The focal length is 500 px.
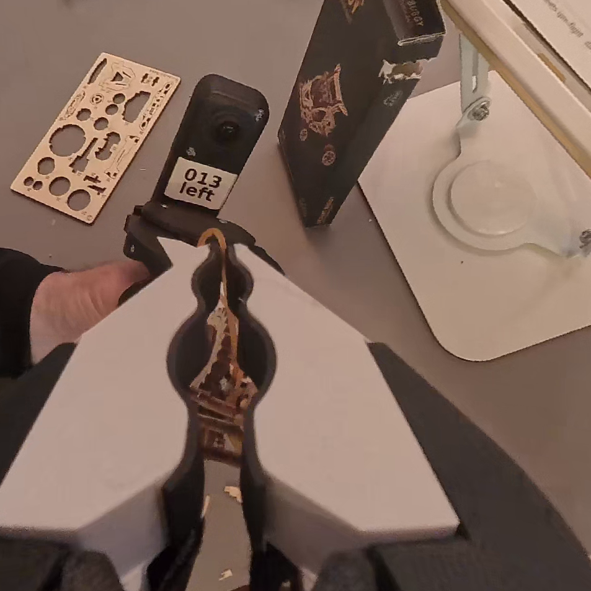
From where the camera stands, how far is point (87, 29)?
478 mm

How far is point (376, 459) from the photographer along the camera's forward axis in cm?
7.5

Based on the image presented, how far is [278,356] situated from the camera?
9.2 cm

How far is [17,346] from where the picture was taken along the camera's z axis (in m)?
0.317

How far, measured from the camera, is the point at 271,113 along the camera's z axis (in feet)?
1.474

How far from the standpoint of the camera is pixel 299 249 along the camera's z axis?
1.337 ft

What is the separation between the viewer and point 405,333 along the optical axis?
15.26 inches

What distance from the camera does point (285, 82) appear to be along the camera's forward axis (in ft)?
1.509
